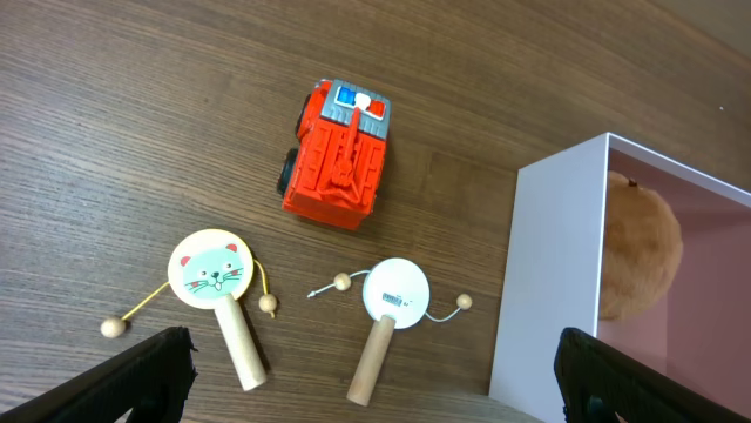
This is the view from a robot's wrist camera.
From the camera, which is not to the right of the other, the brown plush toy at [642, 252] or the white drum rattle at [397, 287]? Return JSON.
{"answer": "the white drum rattle"}
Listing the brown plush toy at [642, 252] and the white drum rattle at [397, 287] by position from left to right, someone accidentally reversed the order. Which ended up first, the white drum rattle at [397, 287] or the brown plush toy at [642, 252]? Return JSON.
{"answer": "the brown plush toy"}
